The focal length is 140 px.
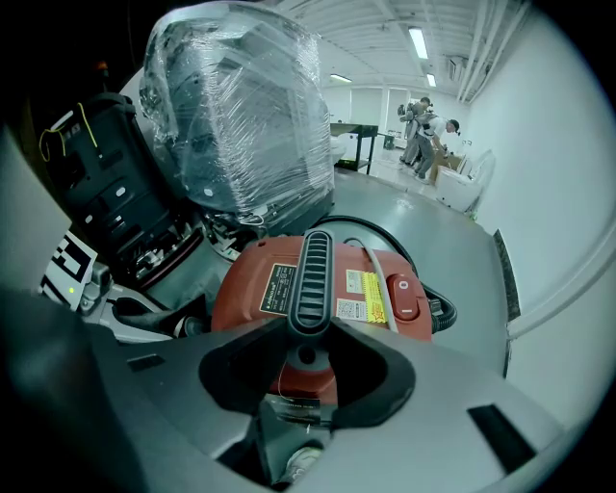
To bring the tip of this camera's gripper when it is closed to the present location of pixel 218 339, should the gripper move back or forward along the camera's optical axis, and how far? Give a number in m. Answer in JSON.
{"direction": "back", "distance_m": 0.049}

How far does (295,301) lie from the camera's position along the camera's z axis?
0.108 m

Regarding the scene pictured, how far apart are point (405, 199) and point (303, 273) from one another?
144.3 centimetres

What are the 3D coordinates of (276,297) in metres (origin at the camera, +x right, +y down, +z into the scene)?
(-0.030, 0.047, 0.136)

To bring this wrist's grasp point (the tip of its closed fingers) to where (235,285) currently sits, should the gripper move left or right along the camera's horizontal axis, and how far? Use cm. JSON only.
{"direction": "left", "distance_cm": 6.8}

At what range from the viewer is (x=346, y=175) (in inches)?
59.84

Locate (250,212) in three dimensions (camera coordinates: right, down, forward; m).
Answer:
(-0.208, -0.132, 0.508)

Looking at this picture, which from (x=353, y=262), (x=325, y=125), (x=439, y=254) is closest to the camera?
(x=353, y=262)

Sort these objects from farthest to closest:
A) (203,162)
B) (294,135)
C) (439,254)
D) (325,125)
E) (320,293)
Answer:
(439,254) > (325,125) > (294,135) > (203,162) > (320,293)

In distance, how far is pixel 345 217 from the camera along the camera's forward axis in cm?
93.2

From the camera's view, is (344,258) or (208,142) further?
(208,142)

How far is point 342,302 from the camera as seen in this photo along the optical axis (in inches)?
5.29

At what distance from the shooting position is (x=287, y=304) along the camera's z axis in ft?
0.436

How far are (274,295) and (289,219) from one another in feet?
1.786

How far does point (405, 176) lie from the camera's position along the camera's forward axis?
2.252 metres

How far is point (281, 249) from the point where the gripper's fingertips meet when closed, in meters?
0.083

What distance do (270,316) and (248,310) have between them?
0.022 m

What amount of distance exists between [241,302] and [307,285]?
0.071 meters

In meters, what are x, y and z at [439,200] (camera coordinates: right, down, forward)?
(1.988, -0.717, 1.701)

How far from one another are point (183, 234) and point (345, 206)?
3.691ft

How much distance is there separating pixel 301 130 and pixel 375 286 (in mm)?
595

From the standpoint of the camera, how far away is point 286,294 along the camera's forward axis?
0.453 ft

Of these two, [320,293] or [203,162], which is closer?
[320,293]

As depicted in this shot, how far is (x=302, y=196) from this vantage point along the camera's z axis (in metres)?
0.653

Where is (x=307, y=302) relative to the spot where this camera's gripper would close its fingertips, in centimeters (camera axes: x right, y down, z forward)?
(0.7, -1.2, 0.1)

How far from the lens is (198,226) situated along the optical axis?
82.3 cm

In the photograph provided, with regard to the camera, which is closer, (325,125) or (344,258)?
(344,258)
